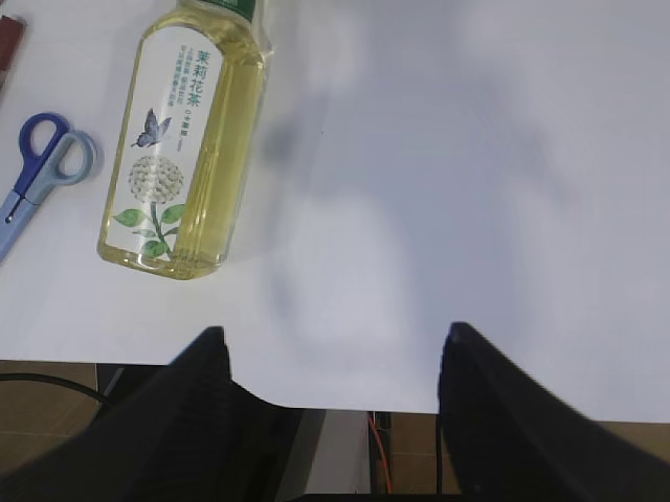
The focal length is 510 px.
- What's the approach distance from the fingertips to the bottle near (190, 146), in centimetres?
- 16.0 centimetres
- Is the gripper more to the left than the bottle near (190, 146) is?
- No
